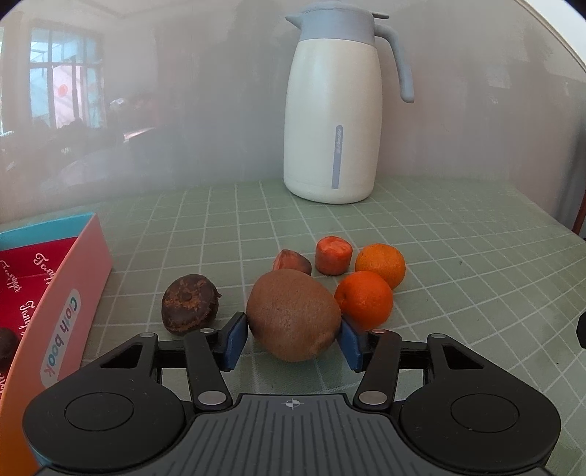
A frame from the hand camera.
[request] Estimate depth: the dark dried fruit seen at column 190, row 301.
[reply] 16.3 cm.
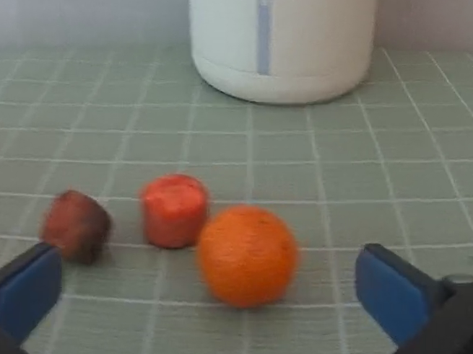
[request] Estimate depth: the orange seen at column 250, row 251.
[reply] 19.0 cm.
